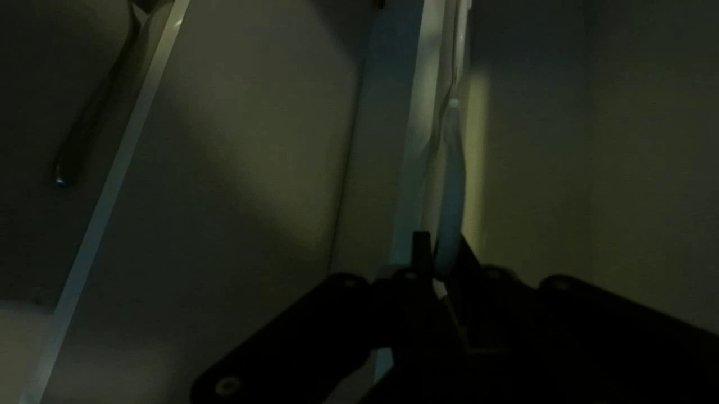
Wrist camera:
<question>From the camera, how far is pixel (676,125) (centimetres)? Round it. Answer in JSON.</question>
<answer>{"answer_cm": 49}</answer>
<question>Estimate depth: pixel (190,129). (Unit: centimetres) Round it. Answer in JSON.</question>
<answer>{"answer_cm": 31}</answer>
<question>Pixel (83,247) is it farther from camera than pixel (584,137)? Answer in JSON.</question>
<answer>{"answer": false}</answer>
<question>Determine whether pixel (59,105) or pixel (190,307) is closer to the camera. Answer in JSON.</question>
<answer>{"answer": "pixel (59,105)"}</answer>
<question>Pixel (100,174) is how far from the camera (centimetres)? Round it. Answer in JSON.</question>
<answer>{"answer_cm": 25}</answer>
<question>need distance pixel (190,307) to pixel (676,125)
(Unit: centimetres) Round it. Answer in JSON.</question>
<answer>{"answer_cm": 56}</answer>
